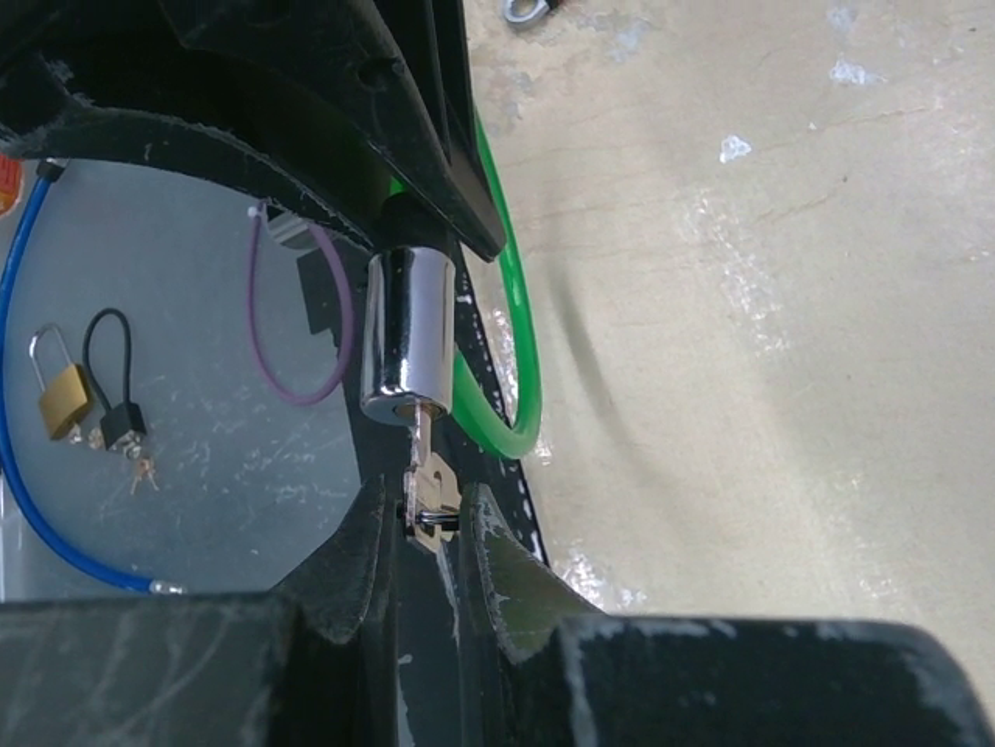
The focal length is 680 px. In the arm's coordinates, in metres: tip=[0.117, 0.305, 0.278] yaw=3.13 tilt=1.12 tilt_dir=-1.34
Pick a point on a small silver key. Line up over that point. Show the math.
Small silver key: at (431, 490)
Going straight down, the gripper lands at: (647, 532)
Gap right in the picture ~ 0.008 m (measured in the arm's xy plane; from this camera angle, the point appears left of the landing spot)
Gap up in the picture ~ 0.001 m
Picture right, in the arm's axes = (cos(yaw), sin(yaw)) = (cos(3.13), sin(3.13)) = (-1.000, 0.012)
Picture up, in the arm's axes = (-sin(yaw), cos(yaw)) = (-0.012, -1.000)
Move = gap right * picture right + gap up * picture up = 0.008 * (-1.000, 0.012) + 0.001 * (-0.012, -1.000) = (-0.008, -0.001) m
Goal = tip + move = (0.117, 0.305) + (-0.008, -0.001) = (0.109, 0.304) m
Length of the move = sqrt((-0.008)**2 + (-0.001)**2) = 0.008 m
Lined up to begin with (within 0.02 m)? 0.008 < 0.02, so yes
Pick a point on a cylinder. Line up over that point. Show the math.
Cylinder: at (408, 341)
Going straight down, the gripper lands at: (647, 532)
Gap right in the picture ~ -0.004 m
Gap up in the picture ~ 0.037 m
Picture right, in the arm's axes = (cos(yaw), sin(yaw)) = (cos(3.13), sin(3.13)) = (-1.000, 0.012)
Picture up, in the arm's axes = (-sin(yaw), cos(yaw)) = (-0.012, -1.000)
Move = gap right * picture right + gap up * picture up = -0.004 * (-1.000, 0.012) + 0.037 * (-0.012, -1.000) = (0.004, -0.037) m
Goal = tip + move = (0.117, 0.305) + (0.004, -0.037) = (0.121, 0.268) m
Length of the move = sqrt(0.004**2 + (-0.037)**2) = 0.037 m
Lined up to begin with (within 0.02 m)? 0.037 >= 0.02, so no
